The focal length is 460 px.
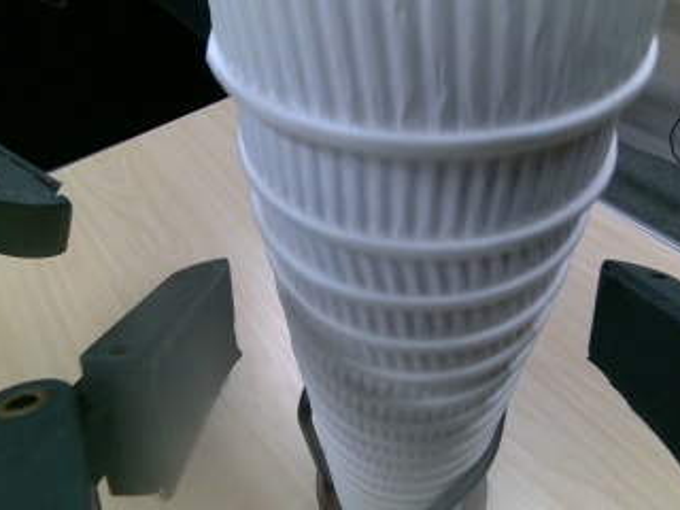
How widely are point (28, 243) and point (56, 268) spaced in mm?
406

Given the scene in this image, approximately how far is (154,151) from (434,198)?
0.543m

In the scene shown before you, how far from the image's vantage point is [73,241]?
468 mm

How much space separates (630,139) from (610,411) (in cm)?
149.2

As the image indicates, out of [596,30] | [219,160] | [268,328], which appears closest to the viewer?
[596,30]

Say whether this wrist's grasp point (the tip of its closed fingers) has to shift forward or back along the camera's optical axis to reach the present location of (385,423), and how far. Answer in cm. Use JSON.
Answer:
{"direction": "forward", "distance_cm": 2.0}

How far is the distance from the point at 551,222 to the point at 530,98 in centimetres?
2.5

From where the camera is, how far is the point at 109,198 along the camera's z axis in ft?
1.649

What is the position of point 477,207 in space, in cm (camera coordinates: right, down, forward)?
(2.1, -0.7, 7.0)

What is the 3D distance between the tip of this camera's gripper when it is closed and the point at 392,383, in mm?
25

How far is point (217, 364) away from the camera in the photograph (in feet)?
0.283

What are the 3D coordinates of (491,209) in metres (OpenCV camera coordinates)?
(0.024, -0.007, 0.071)

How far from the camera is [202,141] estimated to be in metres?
0.556

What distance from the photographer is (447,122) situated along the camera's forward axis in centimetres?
6.1

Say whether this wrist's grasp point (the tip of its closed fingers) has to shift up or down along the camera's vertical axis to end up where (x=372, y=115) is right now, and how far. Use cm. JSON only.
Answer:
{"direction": "up", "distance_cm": 2.5}

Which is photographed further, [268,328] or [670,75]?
[670,75]

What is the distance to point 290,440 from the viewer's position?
321 mm

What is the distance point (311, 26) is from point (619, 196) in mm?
1538

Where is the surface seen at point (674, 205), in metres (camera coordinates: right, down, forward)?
(0.986, -0.147, 1.289)

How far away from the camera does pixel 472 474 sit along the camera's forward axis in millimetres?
179

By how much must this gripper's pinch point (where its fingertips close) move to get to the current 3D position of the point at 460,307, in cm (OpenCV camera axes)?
(0.6, 0.3, -2.6)

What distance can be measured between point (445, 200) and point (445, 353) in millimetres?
42

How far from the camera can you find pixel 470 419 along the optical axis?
0.430ft

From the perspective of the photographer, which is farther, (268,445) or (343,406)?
(268,445)

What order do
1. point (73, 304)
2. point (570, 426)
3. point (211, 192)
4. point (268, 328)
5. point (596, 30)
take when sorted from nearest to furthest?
point (596, 30) → point (570, 426) → point (268, 328) → point (73, 304) → point (211, 192)

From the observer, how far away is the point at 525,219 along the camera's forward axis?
0.074m

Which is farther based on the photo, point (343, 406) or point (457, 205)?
point (343, 406)
